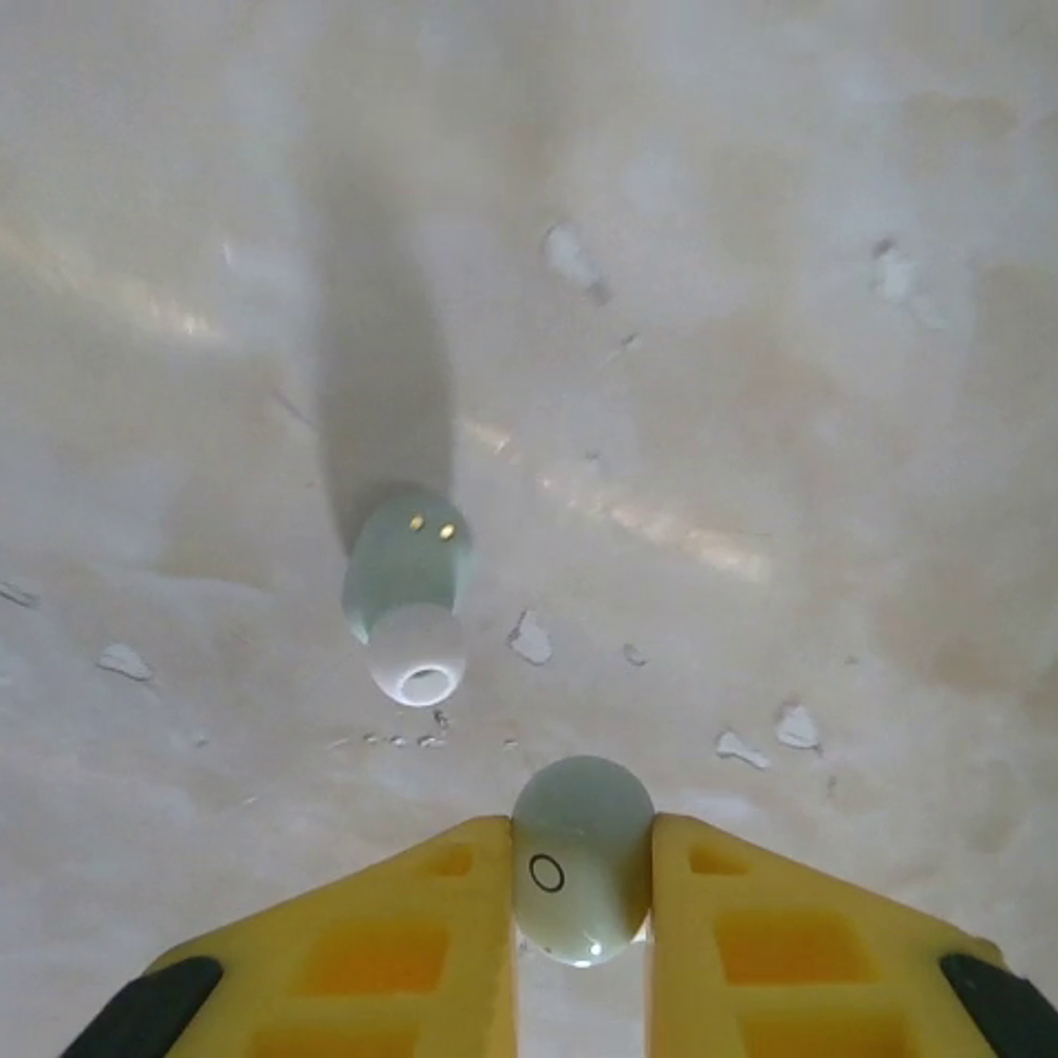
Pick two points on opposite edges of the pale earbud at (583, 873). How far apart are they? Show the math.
Actual size ≈ 2.0 cm
Endpoints: (583, 757), (583, 966)
Apparent size = 966 − 757 = 209 px
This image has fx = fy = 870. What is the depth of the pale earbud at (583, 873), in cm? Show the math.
Depth = focal length × actual size ÷ apparent size = 870 × 2.0 ÷ 209 = 8.3 cm
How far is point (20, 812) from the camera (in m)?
0.11
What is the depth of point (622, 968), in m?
0.14
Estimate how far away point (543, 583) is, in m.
0.13
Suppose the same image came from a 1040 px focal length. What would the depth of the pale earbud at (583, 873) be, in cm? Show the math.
Depth = focal length × actual size ÷ apparent size = 1040 × 2.0 ÷ 209 = 10.0 cm
